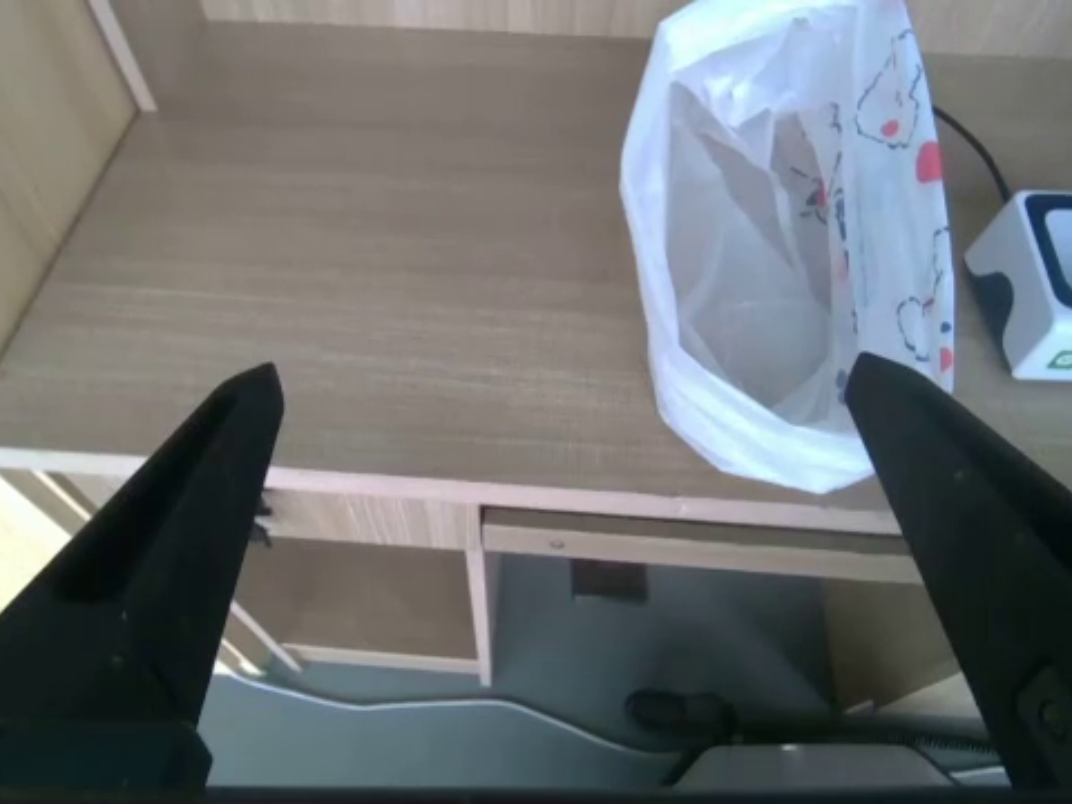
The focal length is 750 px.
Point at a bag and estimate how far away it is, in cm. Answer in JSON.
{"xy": [785, 197], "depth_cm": 54.9}
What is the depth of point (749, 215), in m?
0.498
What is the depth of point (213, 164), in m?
0.579
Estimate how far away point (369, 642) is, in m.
0.959
